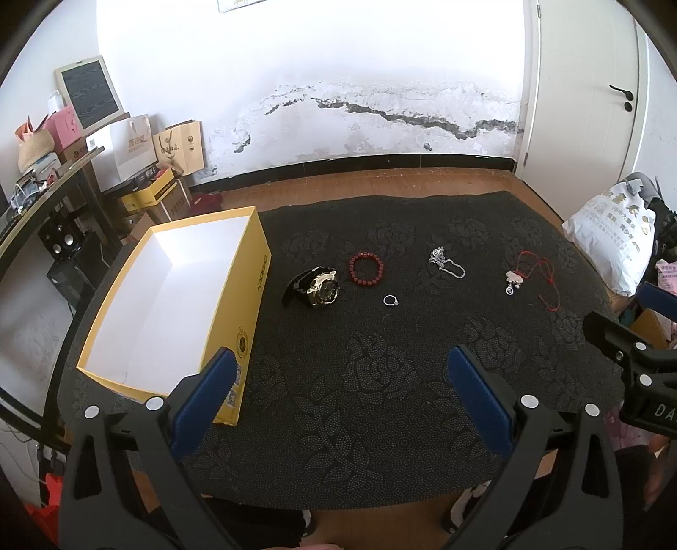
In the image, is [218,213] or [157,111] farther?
[157,111]

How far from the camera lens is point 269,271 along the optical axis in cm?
44.3

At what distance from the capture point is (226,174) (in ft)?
5.244

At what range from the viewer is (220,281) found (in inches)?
17.02

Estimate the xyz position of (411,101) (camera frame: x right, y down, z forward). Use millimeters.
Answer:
(456, -1083, 1327)

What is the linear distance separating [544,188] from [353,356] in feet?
6.023

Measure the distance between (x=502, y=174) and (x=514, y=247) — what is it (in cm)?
163.0

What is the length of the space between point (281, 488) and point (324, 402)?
0.122m

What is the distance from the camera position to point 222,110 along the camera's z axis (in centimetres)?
126.9

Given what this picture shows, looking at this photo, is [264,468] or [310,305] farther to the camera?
[310,305]

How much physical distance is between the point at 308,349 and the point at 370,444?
0.150m

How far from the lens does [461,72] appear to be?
114.3cm

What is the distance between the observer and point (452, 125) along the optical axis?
4.699ft

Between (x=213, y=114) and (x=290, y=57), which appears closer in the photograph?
(x=290, y=57)

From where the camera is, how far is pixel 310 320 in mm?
366

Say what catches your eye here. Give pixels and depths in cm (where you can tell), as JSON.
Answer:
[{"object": "red bead bracelet", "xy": [366, 269]}, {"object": "red-cord pendant necklace", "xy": [514, 279]}, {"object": "silver chain", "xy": [444, 263]}, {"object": "dark desk", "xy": [38, 203]}, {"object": "small silver ring", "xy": [390, 301]}, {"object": "open yellow box", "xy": [254, 275], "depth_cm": 37.4}]

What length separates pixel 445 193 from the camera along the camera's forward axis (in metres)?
1.409

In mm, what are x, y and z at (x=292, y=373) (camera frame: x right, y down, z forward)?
(-61, 128, 312)
